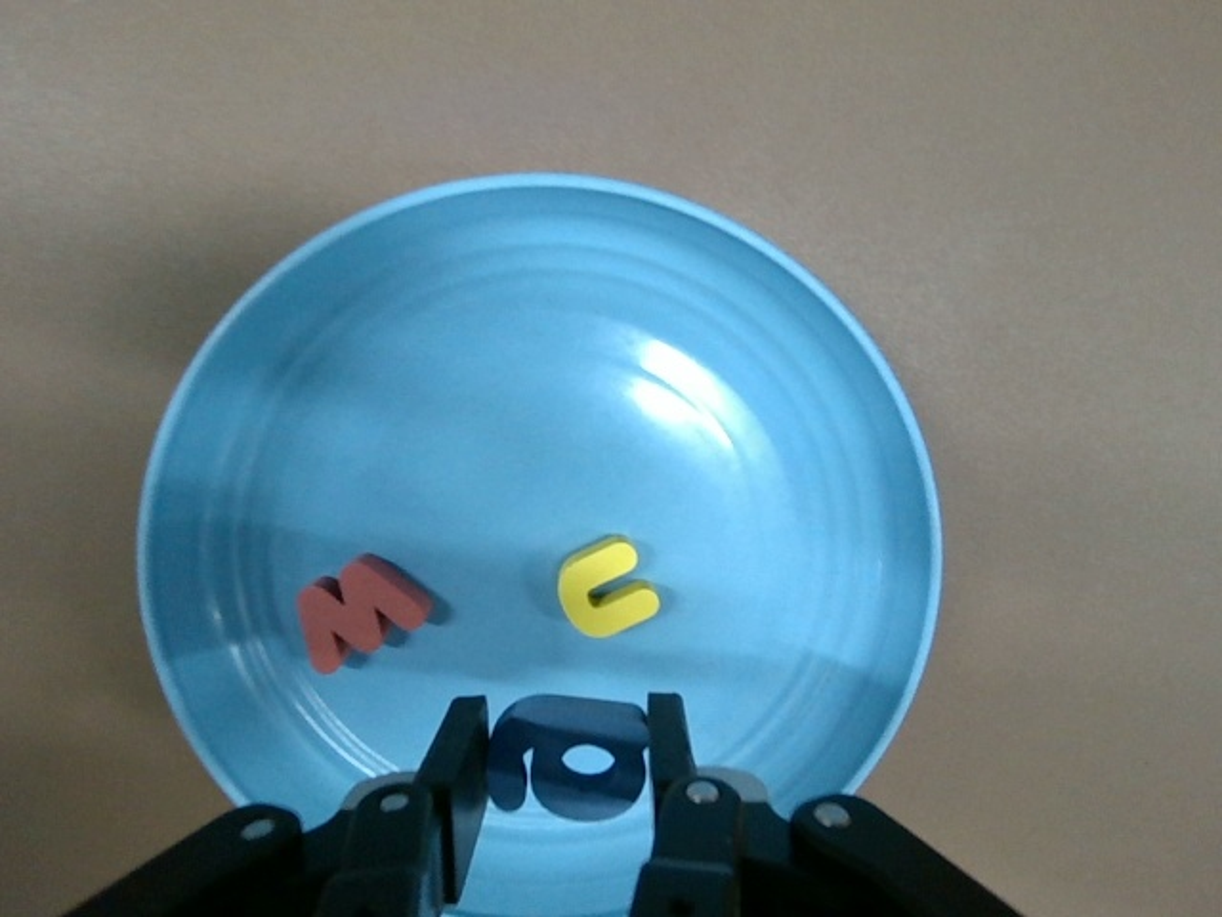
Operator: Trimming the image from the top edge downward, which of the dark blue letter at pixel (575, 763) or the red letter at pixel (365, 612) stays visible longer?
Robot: The dark blue letter
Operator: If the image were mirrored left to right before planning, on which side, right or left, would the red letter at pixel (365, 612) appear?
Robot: Right
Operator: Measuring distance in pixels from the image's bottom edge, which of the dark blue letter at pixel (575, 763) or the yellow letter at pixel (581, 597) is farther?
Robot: The yellow letter
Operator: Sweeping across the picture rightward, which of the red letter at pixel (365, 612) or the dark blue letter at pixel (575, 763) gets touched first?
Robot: The red letter
